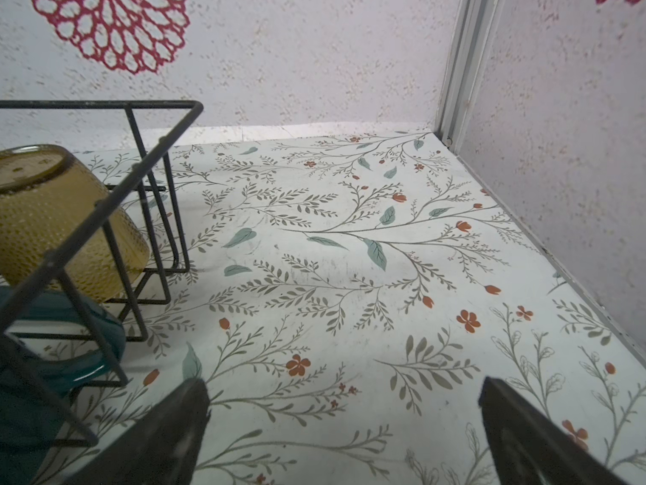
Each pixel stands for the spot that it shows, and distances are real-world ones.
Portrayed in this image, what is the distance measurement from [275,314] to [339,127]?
1.130 ft

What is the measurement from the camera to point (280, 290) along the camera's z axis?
0.772ft

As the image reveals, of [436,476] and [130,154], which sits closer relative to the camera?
[436,476]

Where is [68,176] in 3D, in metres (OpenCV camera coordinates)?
(-0.146, -0.036, 0.175)

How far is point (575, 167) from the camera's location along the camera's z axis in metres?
0.27

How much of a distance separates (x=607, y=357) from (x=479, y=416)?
0.11 meters

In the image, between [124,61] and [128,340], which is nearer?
[128,340]

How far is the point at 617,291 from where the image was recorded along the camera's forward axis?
24.6 cm

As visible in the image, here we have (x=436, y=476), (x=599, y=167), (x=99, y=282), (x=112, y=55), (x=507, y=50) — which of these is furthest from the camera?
(x=112, y=55)

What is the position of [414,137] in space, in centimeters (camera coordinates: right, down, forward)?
(14.1, -15.2, 42.1)

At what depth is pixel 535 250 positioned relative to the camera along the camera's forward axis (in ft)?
0.82

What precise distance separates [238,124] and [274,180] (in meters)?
0.17

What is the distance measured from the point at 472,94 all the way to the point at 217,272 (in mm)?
433

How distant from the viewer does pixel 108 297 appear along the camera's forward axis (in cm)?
20.2

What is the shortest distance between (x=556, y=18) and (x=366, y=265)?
12.61 inches

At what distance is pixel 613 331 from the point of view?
194mm

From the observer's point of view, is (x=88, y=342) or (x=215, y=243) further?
(x=215, y=243)

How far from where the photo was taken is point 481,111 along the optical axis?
1.335ft

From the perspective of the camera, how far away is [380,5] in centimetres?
37.3

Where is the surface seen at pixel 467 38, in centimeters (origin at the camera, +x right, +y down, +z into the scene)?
(20.7, -27.3, 38.1)

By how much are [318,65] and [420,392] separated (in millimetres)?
414

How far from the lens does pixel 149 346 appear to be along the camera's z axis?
20.8cm

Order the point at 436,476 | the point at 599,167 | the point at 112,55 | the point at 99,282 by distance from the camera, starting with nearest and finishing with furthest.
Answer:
1. the point at 436,476
2. the point at 99,282
3. the point at 599,167
4. the point at 112,55
